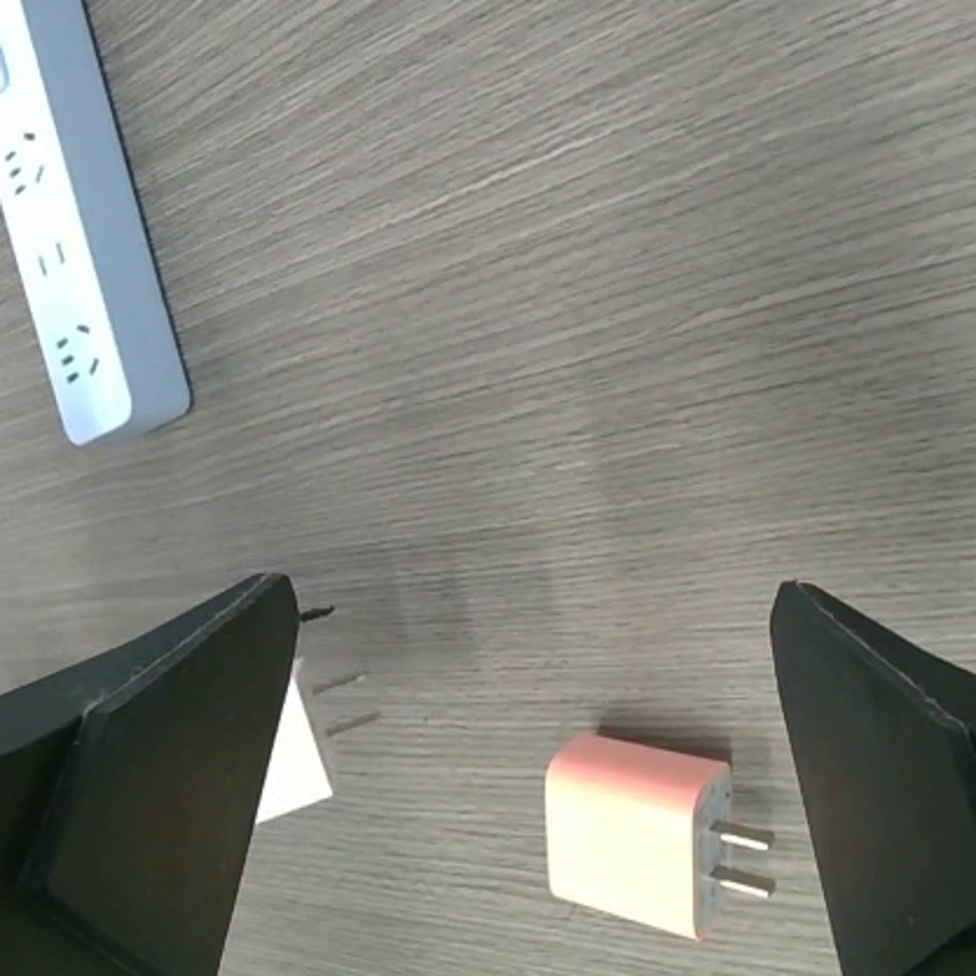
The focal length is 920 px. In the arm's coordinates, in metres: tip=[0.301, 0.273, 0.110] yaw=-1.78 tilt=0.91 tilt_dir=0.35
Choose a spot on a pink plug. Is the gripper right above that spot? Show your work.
Pink plug: at (637, 832)
Spot straight below the gripper: (749, 527)
Gap right in the image ≈ -0.016 m
Gap up in the image ≈ -0.074 m
Image right, in the arm's axes = (cos(yaw), sin(yaw)) = (cos(-1.78), sin(-1.78)) = (-0.208, -0.978)
Image up, in the arm's axes = (-sin(yaw), cos(yaw)) = (0.978, -0.208)
Move = gap right × image right + gap up × image up = -0.016 × (-0.208, -0.978) + (-0.074) × (0.978, -0.208) = (-0.069, 0.031) m
New position = tip + move = (0.301, 0.273) + (-0.069, 0.031) = (0.232, 0.304) m
Length of the move = √((-0.069)² + 0.031²) = 0.076 m
Lined up (within 0.02 m)? 0.076 ≥ 0.02, so no
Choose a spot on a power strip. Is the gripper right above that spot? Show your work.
Power strip: at (64, 228)
Spot straight below the gripper: (749, 527)
Gap right in the image ≈ -0.236 m
Gap up in the image ≈ 0.087 m
Image right, in the arm's axes = (cos(yaw), sin(yaw)) = (cos(-1.78), sin(-1.78)) = (-0.208, -0.978)
Image up, in the arm's axes = (-sin(yaw), cos(yaw)) = (0.978, -0.208)
Move = gap right × image right + gap up × image up = -0.236 × (-0.208, -0.978) + 0.087 × (0.978, -0.208) = (0.134, 0.213) m
New position = tip + move = (0.301, 0.273) + (0.134, 0.213) = (0.435, 0.486) m
Length of the move = √(0.134² + 0.213²) = 0.252 m
Lined up (within 0.02 m)? 0.252 ≥ 0.02, so no
